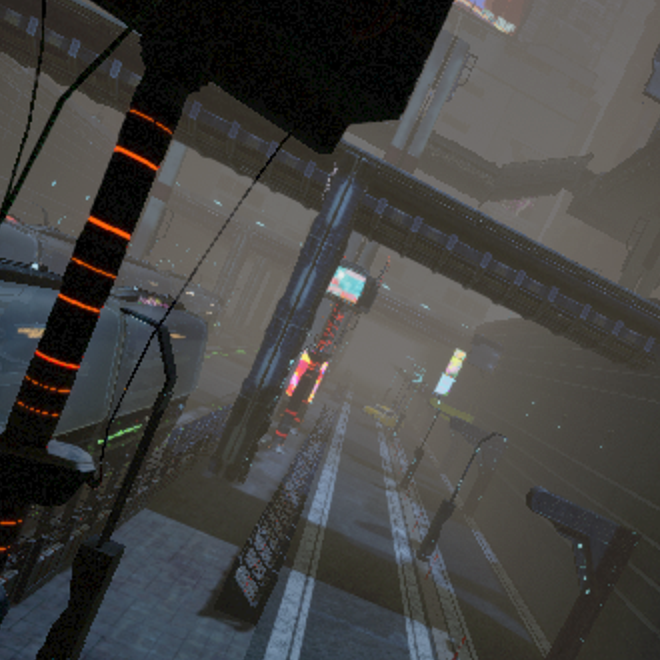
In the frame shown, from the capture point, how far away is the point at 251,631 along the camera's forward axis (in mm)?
13086

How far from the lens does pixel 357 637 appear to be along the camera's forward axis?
14.7 meters

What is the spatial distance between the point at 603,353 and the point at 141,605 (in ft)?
61.7

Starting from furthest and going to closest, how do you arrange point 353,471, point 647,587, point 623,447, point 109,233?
1. point 353,471
2. point 623,447
3. point 647,587
4. point 109,233

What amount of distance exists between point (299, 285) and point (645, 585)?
14.7 meters

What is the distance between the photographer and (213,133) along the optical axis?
77.1ft

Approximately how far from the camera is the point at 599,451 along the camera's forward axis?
23852mm

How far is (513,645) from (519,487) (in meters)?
12.8

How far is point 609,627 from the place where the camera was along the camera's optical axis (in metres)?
17.0

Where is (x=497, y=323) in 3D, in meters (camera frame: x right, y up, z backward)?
(16.22, 0.46, -61.06)

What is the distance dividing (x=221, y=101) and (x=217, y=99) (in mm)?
137

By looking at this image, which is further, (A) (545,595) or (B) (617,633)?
(A) (545,595)

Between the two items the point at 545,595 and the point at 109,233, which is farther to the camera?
the point at 545,595

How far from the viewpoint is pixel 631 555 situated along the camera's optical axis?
57.2 ft

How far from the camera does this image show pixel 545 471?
27.9 meters

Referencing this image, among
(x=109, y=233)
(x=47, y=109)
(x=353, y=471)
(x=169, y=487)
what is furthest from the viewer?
(x=47, y=109)

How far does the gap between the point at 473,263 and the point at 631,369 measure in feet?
25.7

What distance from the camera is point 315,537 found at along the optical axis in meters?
20.8

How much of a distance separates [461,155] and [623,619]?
120 feet

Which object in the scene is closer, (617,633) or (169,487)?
(617,633)

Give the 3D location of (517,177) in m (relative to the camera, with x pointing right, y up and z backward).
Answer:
(13.66, 10.61, -47.40)

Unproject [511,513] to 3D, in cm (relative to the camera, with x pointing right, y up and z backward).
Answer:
(909, -914, -3011)

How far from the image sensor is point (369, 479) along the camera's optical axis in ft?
111
